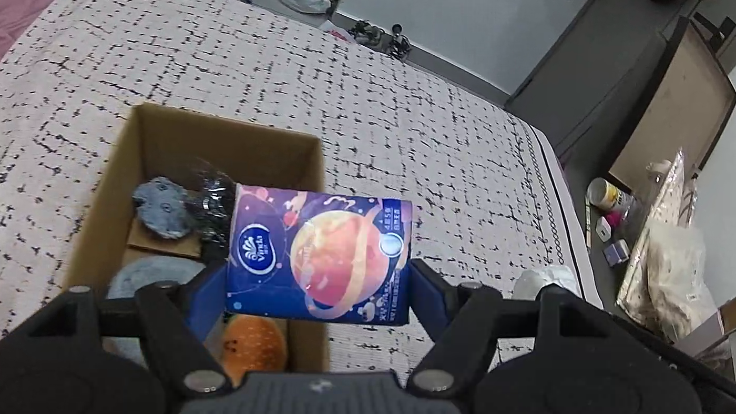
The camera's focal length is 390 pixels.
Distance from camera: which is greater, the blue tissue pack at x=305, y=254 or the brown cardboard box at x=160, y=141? The brown cardboard box.
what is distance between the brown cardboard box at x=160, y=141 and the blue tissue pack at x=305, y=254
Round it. ~21 centimeters.
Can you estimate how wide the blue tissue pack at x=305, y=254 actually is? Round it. ~7 centimeters.
